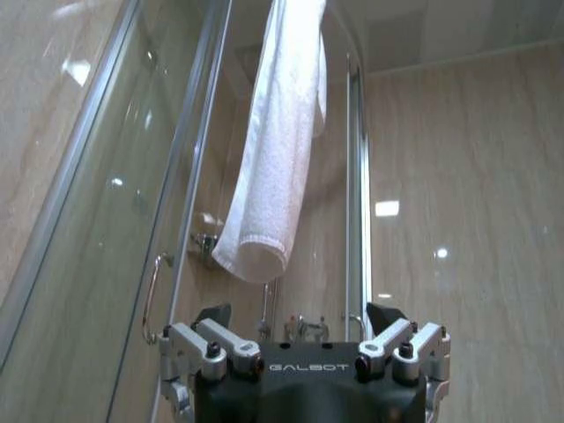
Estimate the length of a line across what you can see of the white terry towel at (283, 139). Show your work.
Physical size ≈ 16.3 cm
Opposite edges: (247, 131), (310, 146)
Size in pixels = sqrt((310 - 247)^2 + (146 - 131)^2) = 65 px
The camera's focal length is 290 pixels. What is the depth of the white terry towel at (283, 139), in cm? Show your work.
Distance = focal length * physical size / size in pixels = 290 * 16.3 / 65 = 72.7 cm
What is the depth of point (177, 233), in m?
0.689
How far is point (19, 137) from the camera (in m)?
0.763
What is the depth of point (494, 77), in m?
1.571
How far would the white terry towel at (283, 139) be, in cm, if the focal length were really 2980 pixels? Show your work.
Distance = focal length * physical size / size in pixels = 2980 * 16.3 / 65 = 747.3 cm
